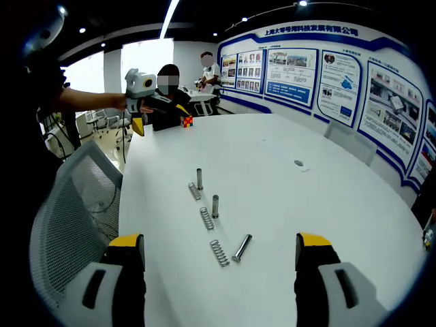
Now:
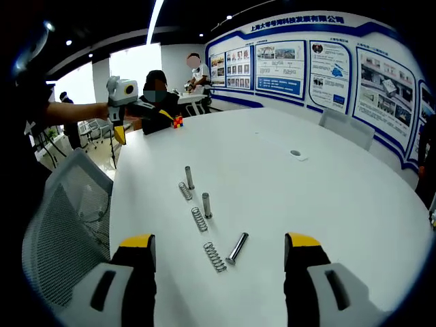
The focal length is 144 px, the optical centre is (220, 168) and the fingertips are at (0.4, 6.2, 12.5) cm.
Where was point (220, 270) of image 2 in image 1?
[223, 265]
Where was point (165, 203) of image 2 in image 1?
[174, 201]
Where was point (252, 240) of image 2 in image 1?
[255, 241]
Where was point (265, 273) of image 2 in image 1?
[268, 272]
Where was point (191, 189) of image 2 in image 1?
[200, 190]
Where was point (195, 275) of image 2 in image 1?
[201, 269]
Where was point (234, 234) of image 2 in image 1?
[239, 234]
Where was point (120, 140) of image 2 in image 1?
[139, 132]
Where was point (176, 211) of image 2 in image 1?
[185, 209]
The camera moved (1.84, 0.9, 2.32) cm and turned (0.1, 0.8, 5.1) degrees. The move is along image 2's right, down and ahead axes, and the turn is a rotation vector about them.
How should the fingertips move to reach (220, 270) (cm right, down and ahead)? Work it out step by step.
In image 1: (223, 265)
Lens distortion: too large to triangulate
Depth by eye: about 17.5 cm
Right of the camera: about 0.0 cm
Down from the camera: about 15.3 cm
Offset = (right, down, depth) - fingertips = (0.0, 15.3, 17.5) - (0.4, 6.2, 12.5) = (-0.4, 9.1, 5.0) cm
Between the fingers? no
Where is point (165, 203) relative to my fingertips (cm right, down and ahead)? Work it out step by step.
In image 1: (174, 201)
Lens distortion: too large to triangulate
Depth by eye: about 29.3 cm
Right of the camera: about -12.2 cm
Down from the camera: about 7.7 cm
Offset = (right, down, depth) - fingertips = (-12.2, 7.7, 29.3) - (0.4, 6.2, 12.5) = (-12.6, 1.5, 16.8) cm
Between the fingers? no
